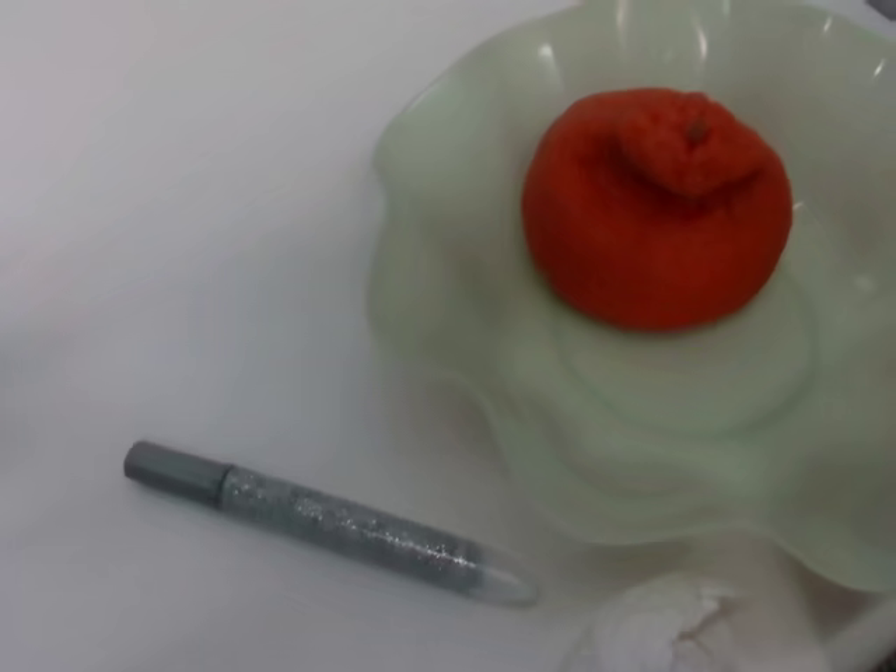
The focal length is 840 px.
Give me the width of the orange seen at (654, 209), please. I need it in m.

0.085 metres.

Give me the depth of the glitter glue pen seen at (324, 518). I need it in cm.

24.6 centimetres.

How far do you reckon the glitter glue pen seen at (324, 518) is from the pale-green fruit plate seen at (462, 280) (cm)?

8.9 centimetres.

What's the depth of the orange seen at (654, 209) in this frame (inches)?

10.2 inches.

